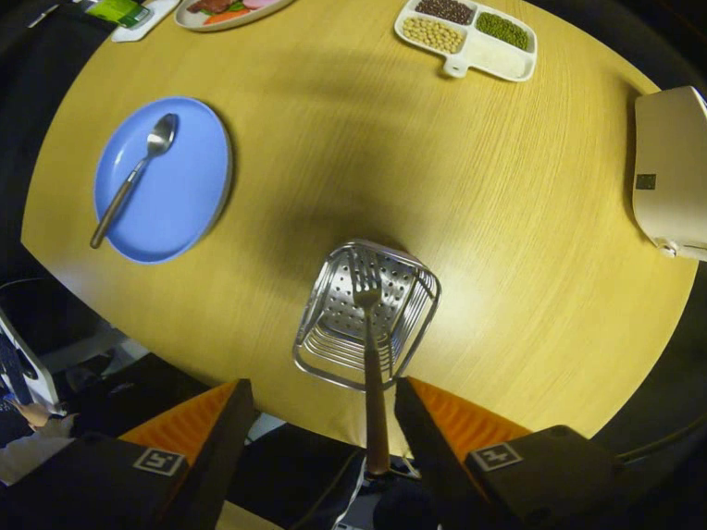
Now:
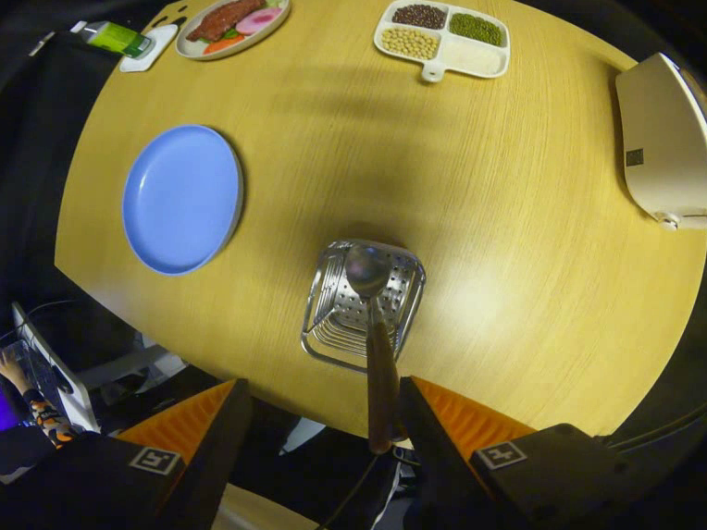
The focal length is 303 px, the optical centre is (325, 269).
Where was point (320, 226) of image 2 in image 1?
[313, 220]
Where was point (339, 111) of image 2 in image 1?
[347, 96]
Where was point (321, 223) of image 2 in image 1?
[314, 217]
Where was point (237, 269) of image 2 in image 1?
[217, 261]
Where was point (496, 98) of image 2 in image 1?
[516, 103]
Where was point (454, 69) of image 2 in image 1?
[478, 67]
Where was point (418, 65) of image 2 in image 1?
[440, 57]
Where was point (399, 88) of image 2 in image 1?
[415, 79]
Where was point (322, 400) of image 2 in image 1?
[295, 400]
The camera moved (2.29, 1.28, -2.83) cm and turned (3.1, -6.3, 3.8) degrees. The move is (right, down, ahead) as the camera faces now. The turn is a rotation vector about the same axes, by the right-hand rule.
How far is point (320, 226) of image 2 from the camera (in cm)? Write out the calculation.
Same point in image 1: (313, 220)
Lens distortion: too large to triangulate
Estimated depth: about 31.0 cm
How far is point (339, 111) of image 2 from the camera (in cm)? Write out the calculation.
Same point in image 1: (347, 96)
Lens distortion: too large to triangulate
Estimated depth: about 29.1 cm
